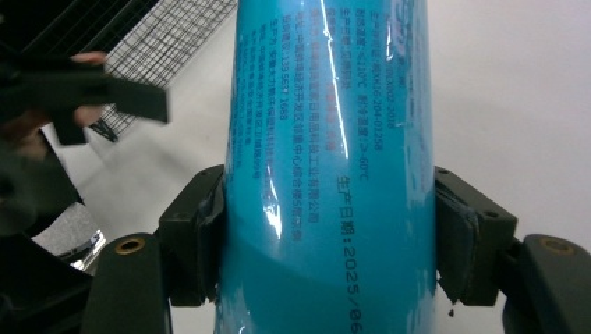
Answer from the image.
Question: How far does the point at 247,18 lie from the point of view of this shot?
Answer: 8.2 cm

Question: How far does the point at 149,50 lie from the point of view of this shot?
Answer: 37.5 cm

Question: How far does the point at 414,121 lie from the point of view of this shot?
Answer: 7.3 cm

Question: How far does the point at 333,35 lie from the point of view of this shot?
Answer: 7.0 cm

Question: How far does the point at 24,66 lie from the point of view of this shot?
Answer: 17.4 cm

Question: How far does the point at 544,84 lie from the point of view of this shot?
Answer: 17.7 cm

